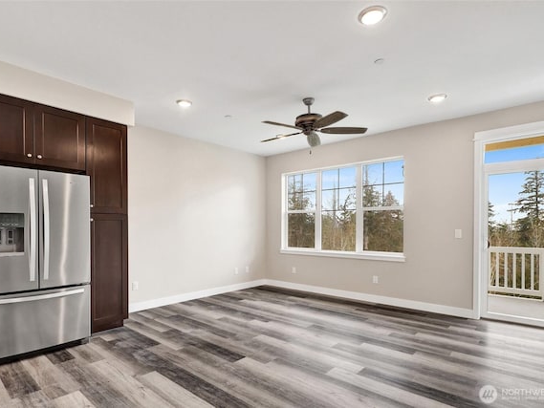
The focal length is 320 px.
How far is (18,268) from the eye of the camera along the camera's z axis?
9.70ft

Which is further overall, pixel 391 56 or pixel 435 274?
pixel 435 274

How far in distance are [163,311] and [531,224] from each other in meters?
5.11

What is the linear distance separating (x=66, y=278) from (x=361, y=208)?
4424mm

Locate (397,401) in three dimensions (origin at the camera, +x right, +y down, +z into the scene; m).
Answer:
(0.91, 1.44, 2.39)

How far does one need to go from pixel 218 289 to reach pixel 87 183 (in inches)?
125

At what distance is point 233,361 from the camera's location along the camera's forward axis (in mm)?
3022

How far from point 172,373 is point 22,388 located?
1.14 meters

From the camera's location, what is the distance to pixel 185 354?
3.15 meters

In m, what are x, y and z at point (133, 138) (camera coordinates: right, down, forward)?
(-2.04, -0.97, 4.68)

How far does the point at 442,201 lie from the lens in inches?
187

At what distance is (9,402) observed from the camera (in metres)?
2.28

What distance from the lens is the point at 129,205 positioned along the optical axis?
461 cm

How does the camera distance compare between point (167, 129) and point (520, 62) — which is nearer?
point (520, 62)

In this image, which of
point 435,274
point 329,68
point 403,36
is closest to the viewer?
point 403,36

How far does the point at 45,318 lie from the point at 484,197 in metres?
5.42

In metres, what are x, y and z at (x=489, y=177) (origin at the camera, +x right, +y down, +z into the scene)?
(2.95, -0.36, 4.49)

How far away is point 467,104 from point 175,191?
428cm

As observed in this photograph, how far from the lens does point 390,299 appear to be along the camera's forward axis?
5.13 metres

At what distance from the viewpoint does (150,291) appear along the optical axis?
15.9ft

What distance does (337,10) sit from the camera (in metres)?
2.29

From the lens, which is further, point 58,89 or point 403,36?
point 58,89

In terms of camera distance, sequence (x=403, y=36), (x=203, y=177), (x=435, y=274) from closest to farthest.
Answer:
(x=403, y=36), (x=435, y=274), (x=203, y=177)
